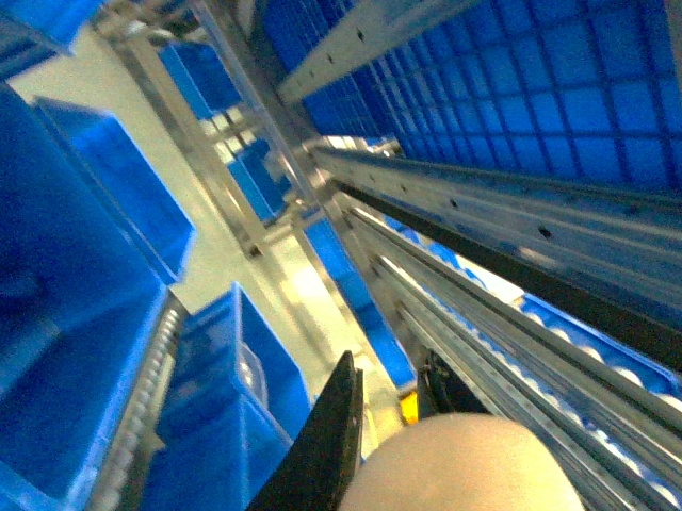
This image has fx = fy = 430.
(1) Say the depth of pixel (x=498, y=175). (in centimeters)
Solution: I'd say 31.9 cm.
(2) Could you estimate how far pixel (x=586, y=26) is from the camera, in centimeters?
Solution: About 19.8 cm.
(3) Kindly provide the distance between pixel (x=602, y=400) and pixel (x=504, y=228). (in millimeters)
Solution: 154 mm
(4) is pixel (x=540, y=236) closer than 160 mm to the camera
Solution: No
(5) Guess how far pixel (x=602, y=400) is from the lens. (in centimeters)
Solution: About 32.6 cm.
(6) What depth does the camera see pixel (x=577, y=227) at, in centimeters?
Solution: 24.3 cm or so.
